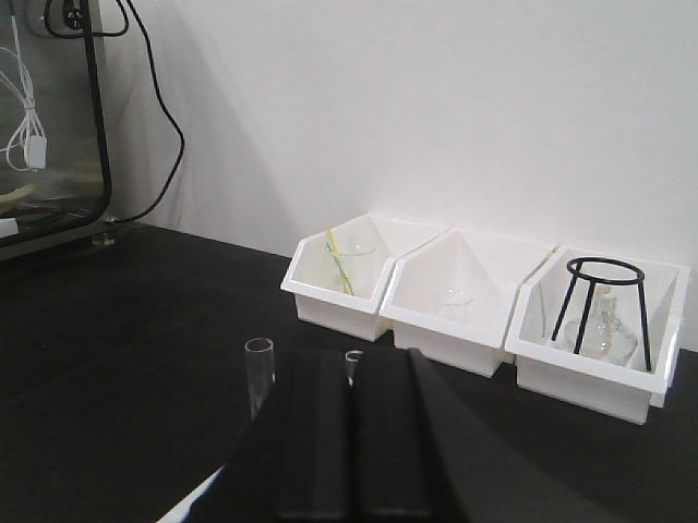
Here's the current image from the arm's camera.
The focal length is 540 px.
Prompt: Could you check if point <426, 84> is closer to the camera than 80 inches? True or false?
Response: True

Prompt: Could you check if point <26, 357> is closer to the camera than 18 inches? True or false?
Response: False

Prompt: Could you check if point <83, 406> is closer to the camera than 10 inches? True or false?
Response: False

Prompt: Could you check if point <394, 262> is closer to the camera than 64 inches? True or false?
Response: True

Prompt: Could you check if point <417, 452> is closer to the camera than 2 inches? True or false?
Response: False

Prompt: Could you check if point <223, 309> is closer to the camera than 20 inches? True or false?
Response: False

